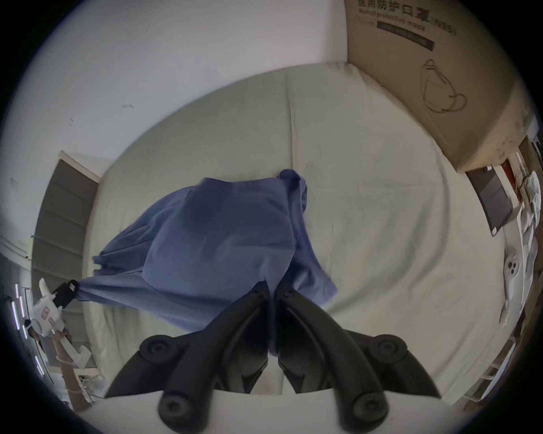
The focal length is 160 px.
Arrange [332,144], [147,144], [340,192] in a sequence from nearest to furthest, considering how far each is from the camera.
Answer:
[340,192] → [332,144] → [147,144]

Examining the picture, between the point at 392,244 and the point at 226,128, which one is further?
the point at 226,128

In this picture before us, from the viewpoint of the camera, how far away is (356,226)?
0.20 meters

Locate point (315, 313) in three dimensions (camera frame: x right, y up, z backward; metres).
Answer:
(0.022, -0.048, -0.069)

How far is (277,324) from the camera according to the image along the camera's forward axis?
86 mm

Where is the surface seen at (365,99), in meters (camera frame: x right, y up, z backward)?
(0.239, 0.300, -0.289)

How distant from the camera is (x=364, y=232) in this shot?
0.20 metres

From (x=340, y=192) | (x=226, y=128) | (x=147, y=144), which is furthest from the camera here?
(x=147, y=144)

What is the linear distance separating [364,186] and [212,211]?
23.0 centimetres

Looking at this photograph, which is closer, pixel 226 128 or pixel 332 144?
pixel 332 144

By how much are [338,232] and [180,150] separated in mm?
415

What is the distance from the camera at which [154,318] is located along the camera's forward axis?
0.723 feet

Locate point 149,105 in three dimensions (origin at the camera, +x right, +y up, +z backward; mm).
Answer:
(-507, 467, -430)

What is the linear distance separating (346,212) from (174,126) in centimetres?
58.3

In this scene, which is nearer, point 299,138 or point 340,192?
point 340,192

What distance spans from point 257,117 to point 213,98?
0.903ft

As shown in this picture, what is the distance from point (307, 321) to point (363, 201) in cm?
20.3

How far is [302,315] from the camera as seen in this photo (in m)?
0.07

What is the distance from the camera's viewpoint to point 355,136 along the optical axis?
0.25 metres

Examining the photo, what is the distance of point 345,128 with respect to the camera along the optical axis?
0.26 metres

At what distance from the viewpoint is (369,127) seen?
255 mm

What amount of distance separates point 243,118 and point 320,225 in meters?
0.31

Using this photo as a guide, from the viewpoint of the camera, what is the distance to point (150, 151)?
42.3 cm
